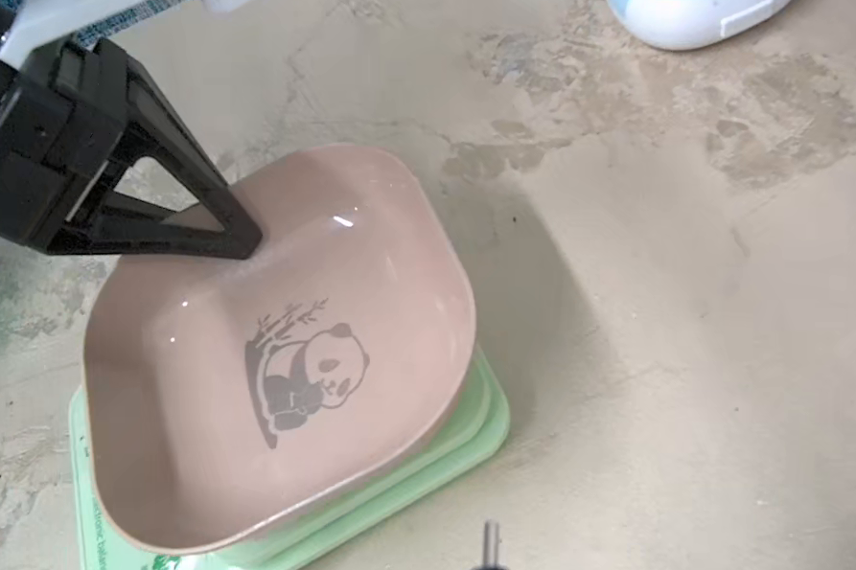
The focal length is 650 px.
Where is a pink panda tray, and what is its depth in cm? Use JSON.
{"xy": [274, 373], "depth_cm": 30.0}
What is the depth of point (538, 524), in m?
0.256
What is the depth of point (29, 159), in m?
0.201
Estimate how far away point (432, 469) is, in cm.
26.9
